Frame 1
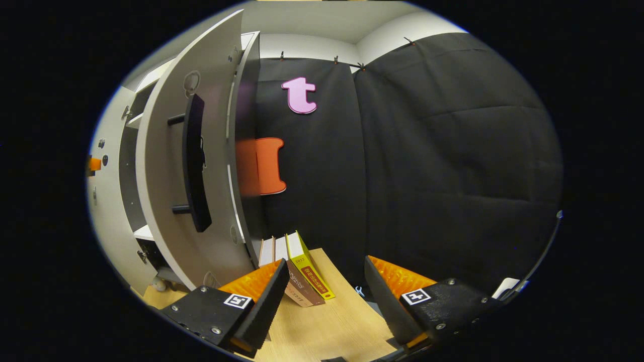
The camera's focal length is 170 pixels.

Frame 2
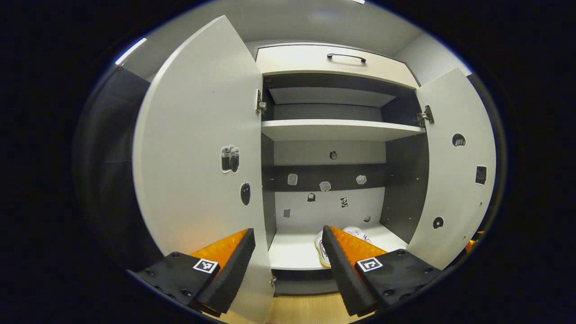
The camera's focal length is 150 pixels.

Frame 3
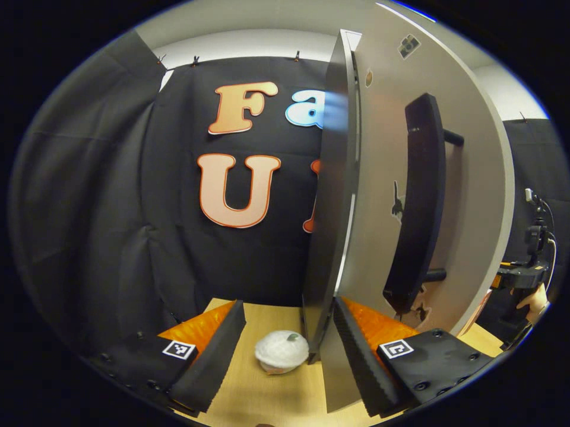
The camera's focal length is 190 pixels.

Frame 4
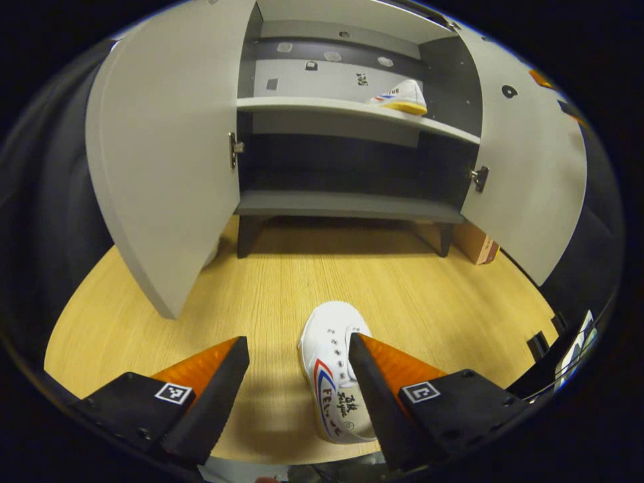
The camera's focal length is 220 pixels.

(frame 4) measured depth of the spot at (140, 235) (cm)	10.1
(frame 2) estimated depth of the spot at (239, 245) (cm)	10.1
